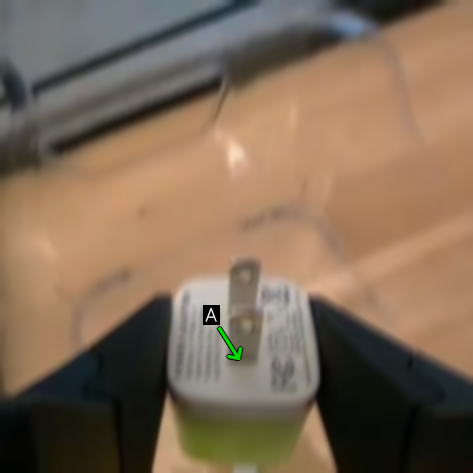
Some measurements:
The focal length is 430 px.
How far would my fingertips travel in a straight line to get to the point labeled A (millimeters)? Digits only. 24
